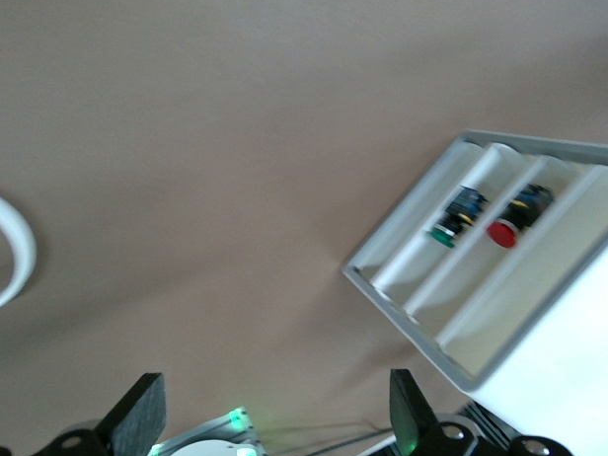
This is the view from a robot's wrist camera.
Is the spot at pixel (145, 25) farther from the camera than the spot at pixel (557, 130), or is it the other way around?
spot at pixel (557, 130)
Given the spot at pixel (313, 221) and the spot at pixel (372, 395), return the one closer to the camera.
spot at pixel (313, 221)
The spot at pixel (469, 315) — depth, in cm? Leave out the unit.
39.5
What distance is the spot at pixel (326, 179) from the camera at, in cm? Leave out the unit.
53.8
